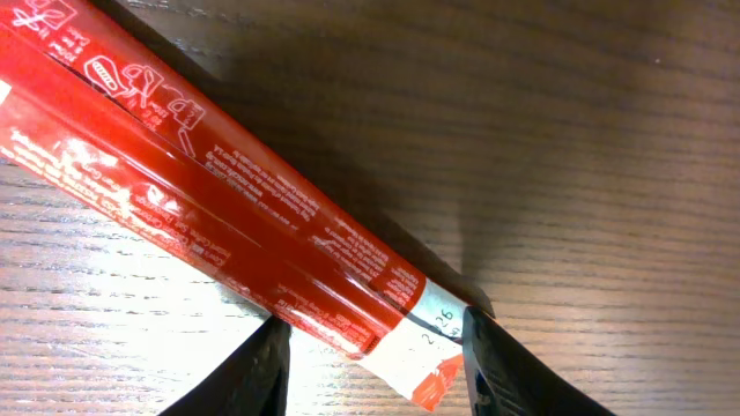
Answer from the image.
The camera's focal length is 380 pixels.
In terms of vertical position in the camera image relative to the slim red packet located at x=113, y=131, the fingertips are further down.
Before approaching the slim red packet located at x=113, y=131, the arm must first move 4.4 cm left and 5.6 cm up.
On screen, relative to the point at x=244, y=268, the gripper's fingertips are lower.
